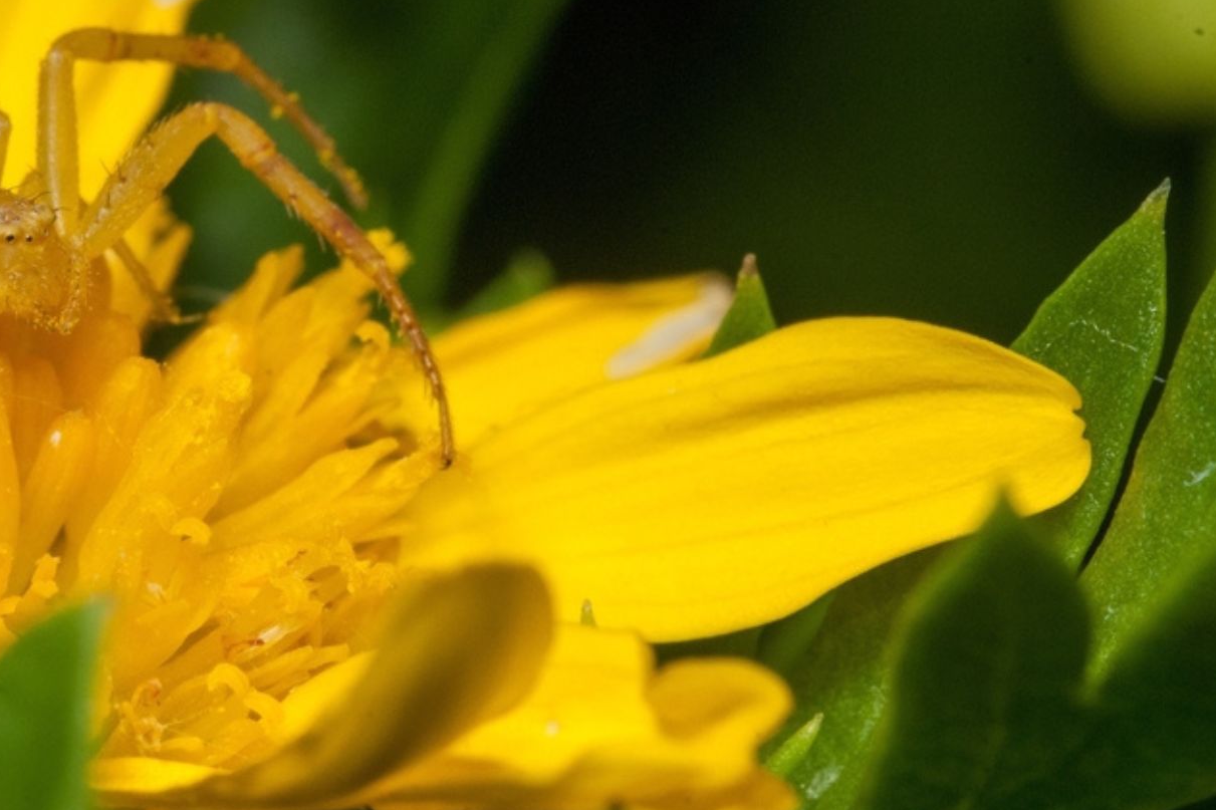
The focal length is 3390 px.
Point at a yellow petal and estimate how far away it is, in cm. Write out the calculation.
Location: (756, 471)
Edge pixels: (410, 546), (1074, 408)
Apparent size = √((1074 − 410)² + (546 − 408)²) = 678 px
Physical size ≈ 1.2 cm
Distance from the camera = focal length × physical size ÷ apparent size = 3390 × 1.2 ÷ 678 = 6.0 cm
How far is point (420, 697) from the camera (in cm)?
4.8
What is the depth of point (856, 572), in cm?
5.7
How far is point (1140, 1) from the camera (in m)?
0.090
